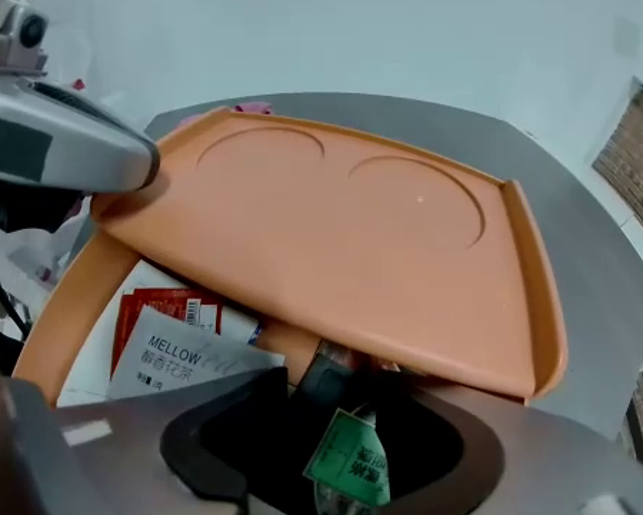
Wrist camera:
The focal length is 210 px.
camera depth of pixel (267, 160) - 0.122 m.
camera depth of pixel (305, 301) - 0.072 m.
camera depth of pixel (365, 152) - 0.132 m.
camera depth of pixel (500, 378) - 0.055 m.
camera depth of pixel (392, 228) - 0.094 m.
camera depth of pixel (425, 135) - 0.344 m.
